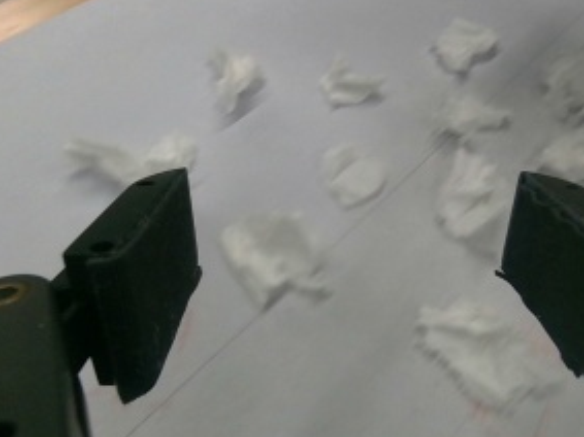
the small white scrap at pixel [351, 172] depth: 24.2 cm.
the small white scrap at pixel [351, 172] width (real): 3.1 cm.
